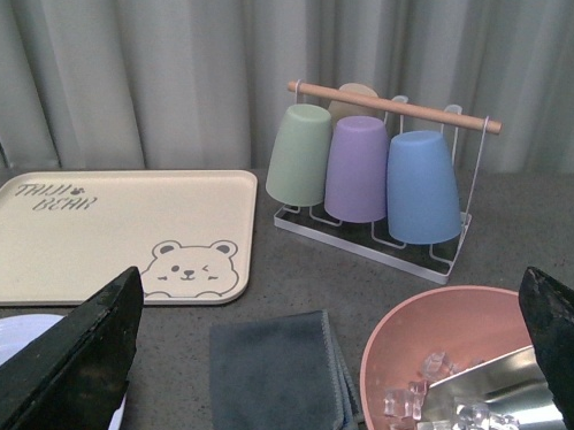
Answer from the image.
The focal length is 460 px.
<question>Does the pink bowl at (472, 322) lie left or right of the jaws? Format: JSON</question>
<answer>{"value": "right"}</answer>
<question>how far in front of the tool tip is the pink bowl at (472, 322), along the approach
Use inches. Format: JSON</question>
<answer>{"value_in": 7.7}</answer>
